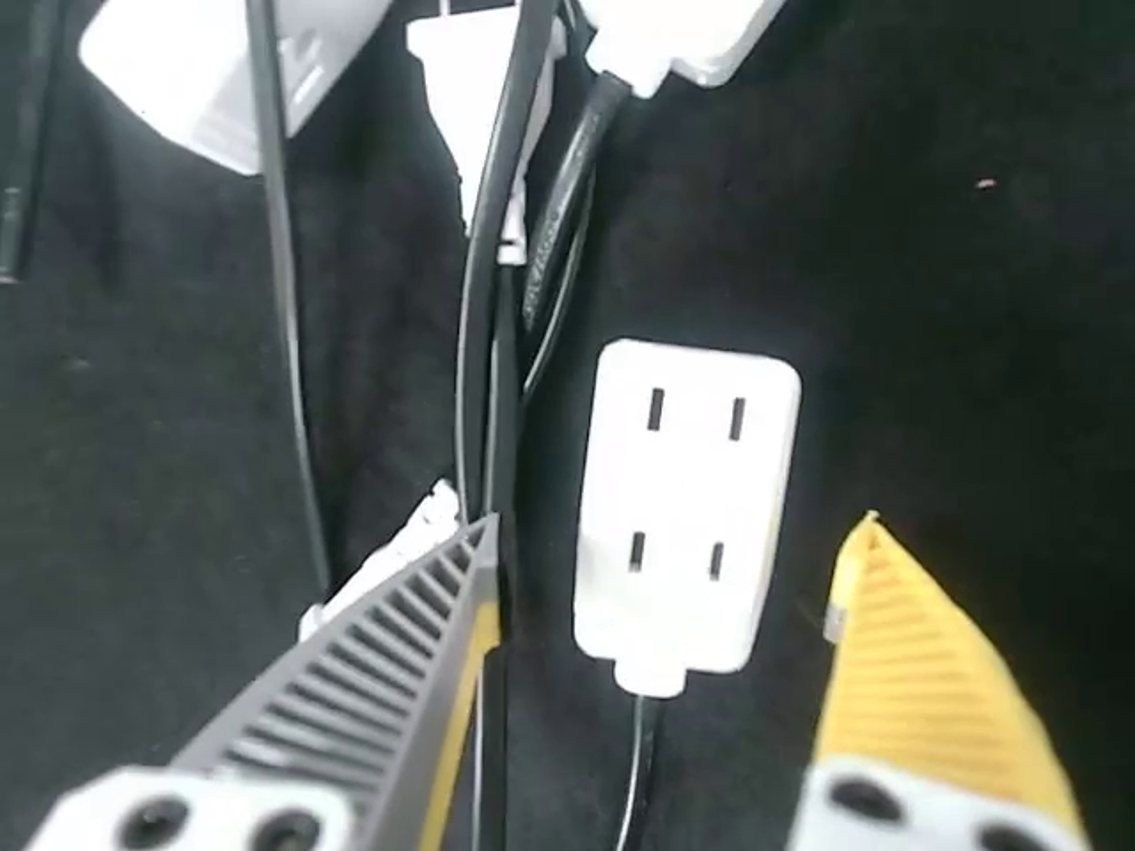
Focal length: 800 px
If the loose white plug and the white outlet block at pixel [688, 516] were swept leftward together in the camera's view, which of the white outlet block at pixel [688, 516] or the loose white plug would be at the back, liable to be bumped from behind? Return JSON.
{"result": "the white outlet block"}
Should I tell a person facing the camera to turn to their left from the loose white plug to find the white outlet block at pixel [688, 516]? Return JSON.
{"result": "yes"}
